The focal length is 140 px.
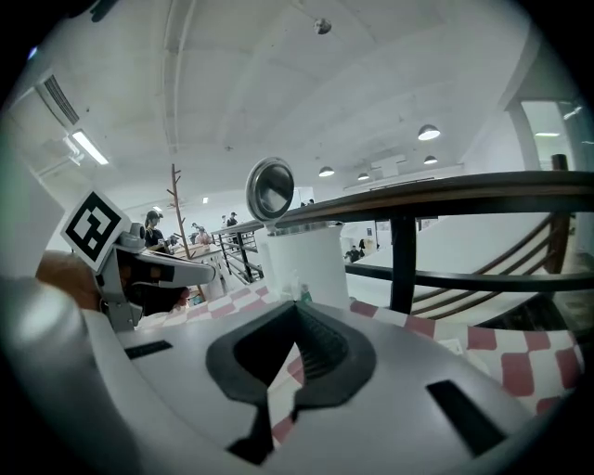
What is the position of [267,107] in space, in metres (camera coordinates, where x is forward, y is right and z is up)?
(2.437, -0.663, 2.843)

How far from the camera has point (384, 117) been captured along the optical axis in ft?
8.704

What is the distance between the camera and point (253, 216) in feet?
0.821

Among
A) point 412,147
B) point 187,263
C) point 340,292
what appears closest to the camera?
point 187,263

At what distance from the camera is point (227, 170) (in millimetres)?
3955

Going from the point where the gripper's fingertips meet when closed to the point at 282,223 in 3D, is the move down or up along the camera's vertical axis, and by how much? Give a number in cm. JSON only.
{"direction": "up", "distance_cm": 11.0}

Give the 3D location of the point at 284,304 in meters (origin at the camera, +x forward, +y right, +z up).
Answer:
(0.097, -0.010, -0.052)

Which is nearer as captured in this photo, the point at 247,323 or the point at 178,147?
the point at 247,323

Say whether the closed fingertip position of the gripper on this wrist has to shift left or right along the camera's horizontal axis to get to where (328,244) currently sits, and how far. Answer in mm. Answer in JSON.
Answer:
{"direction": "right", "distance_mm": 52}

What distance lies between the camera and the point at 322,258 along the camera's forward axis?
0.203 metres

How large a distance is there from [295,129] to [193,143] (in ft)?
8.969

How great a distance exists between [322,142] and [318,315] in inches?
194.11

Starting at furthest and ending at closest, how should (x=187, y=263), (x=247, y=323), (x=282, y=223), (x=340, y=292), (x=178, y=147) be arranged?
(x=178, y=147), (x=282, y=223), (x=340, y=292), (x=187, y=263), (x=247, y=323)

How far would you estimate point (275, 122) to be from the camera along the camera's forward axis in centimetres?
295.8

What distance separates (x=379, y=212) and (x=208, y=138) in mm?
4225

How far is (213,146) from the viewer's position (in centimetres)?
306.4

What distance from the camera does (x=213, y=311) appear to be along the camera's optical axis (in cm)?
41.3

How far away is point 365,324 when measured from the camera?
6.7cm

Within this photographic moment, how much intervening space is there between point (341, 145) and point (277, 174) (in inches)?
197.90

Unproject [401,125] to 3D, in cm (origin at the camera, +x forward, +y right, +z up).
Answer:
(277.6, 290.3, 306.1)

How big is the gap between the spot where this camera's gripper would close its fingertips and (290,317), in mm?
16

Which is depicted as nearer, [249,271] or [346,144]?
[249,271]

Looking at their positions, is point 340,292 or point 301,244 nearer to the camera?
point 301,244

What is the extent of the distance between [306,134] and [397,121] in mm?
2597

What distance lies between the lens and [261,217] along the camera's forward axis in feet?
0.843

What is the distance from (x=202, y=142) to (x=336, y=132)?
3706 millimetres

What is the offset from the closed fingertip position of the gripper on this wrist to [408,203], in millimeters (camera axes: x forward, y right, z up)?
(154, 255, 123)
